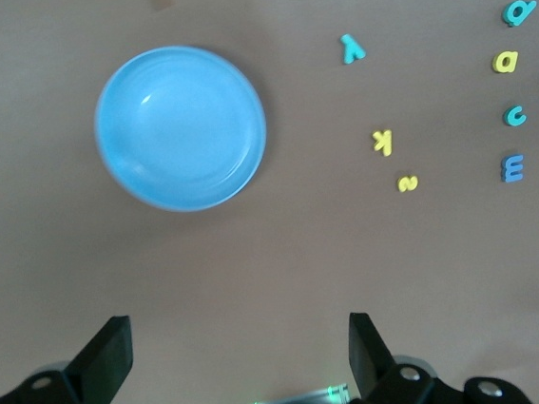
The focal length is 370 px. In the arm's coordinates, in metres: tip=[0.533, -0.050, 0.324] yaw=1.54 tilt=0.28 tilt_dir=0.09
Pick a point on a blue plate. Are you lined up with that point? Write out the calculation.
Blue plate: pixel (181, 129)
Where the gripper would land: (247, 142)
Offset right in the picture ≈ -0.082 m
Offset up in the picture ≈ 0.017 m
Picture right, in the arm's axes = (cos(yaw), sin(yaw)) = (cos(1.54), sin(1.54)) = (0.031, 1.000)
Picture up, in the arm's axes = (-sin(yaw), cos(yaw)) = (-1.000, 0.031)
Move = offset right × picture right + offset up × picture up = -0.082 × (0.031, 1.000) + 0.017 × (-1.000, 0.031) = (-0.020, -0.081) m
Target = tip + move = (0.533, -0.050) + (-0.020, -0.081) = (0.513, -0.131) m
Length of the move = √((-0.020)² + (-0.081)²) = 0.083 m
Lined up (within 0.02 m)? 0.083 ≥ 0.02, so no
